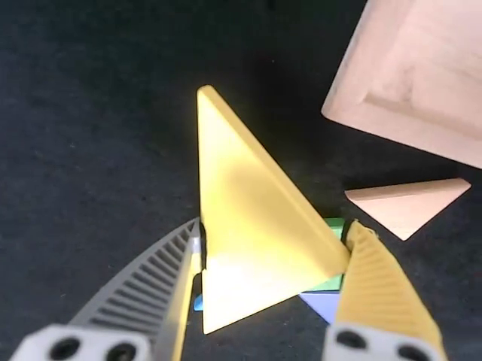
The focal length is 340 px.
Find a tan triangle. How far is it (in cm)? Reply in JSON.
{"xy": [402, 207], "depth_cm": 13.8}
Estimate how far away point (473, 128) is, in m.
0.128
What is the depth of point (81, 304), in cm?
16.7
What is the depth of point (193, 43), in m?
0.114
